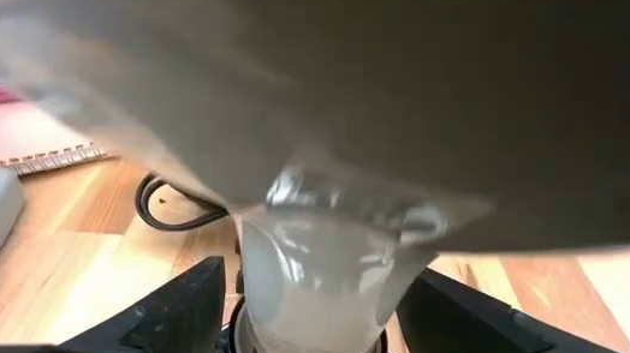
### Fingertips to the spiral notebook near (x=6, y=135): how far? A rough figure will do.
29 centimetres

